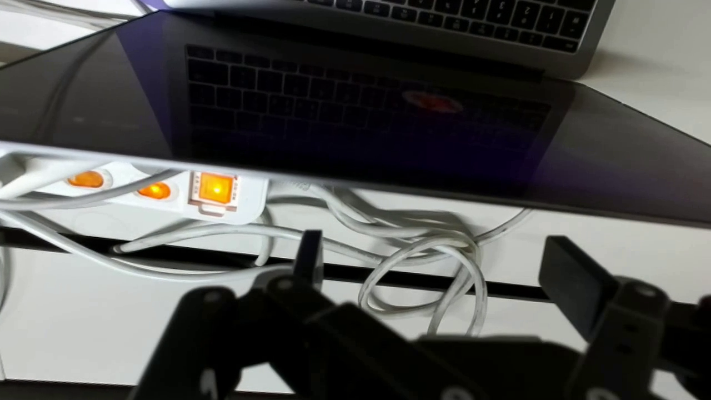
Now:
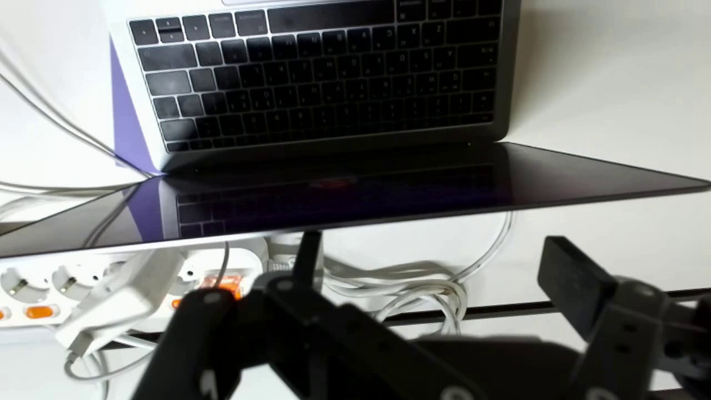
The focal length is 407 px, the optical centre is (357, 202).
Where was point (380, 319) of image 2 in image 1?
[384, 271]
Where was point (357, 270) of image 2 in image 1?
[371, 206]
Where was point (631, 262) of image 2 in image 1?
[648, 261]
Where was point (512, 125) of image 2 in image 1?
[593, 64]
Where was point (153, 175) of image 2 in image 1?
[153, 10]
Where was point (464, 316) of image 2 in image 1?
[467, 290]
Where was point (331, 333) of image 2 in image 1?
on the gripper
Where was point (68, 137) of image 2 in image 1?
out of view
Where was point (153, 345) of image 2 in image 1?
[87, 251]
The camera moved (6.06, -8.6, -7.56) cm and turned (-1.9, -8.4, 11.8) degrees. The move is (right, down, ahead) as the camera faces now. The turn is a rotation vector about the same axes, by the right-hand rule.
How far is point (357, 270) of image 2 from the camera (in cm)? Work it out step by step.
Match in image 1: (371, 206)
Lens distortion: small
Without the rotation = (371, 206) rotated by (1.9, 8.4, -11.8) degrees = (430, 183)
Parallax in y = 183 - 270 = -87 px
Pixels from centre = 183 - 202 = -19 px
Depth = (focal length * move down - pixels from centre * move ahead) / parallax = (407 * (-8.6) - (-19) * (-7.56)) / (-87) = (-3500.2 - 143.64) / (-87) = -3643.84 / (-87) = 41.9 cm
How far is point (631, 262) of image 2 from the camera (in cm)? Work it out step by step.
Match in image 1: (648, 261)
Lens distortion: small
Without the rotation = (648, 261) rotated by (1.9, 8.4, -11.8) degrees = (754, 179)
Parallax in x = 754 - 631 = 123 px
Pixels from centre = 754 - 357 = 397 px
Depth = (focal length * move right - pixels from centre * move ahead) / parallax = (407 * 6.06 - 397 * (-7.56)) / 123 = (2466.42 - (-3001.32)) / 123 = 5467.74 / 123 = 44.5 cm
